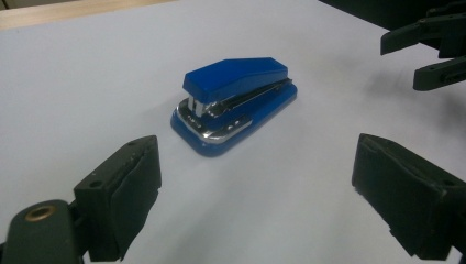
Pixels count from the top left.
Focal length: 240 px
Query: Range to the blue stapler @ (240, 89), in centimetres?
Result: Approx. 18.5 centimetres.
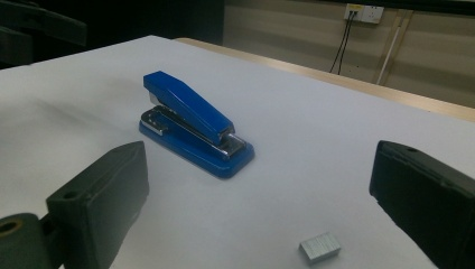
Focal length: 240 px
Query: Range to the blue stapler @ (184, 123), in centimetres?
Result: Approx. 24.6 centimetres.
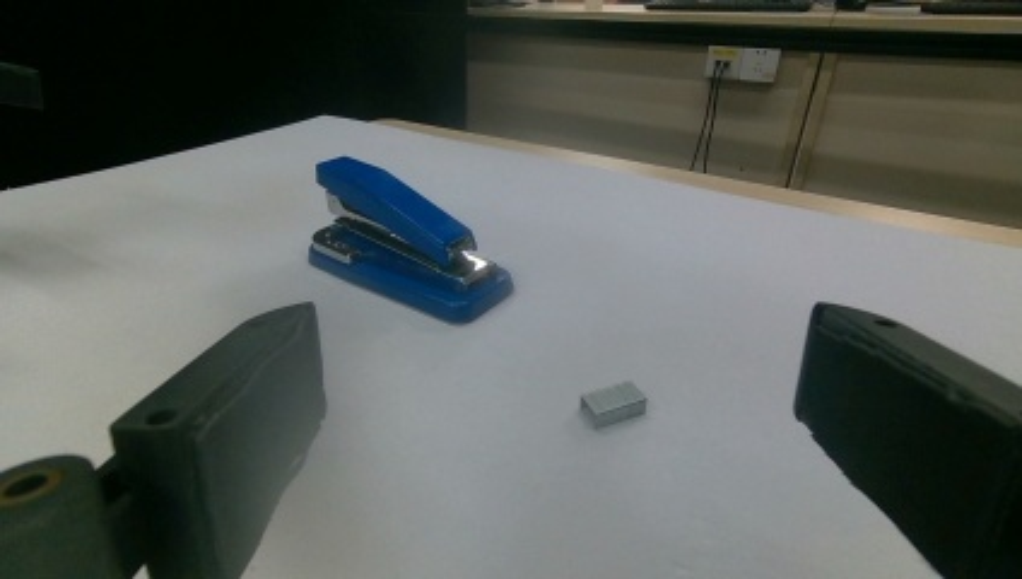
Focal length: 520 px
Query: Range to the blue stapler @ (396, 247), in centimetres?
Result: Approx. 29.7 centimetres.
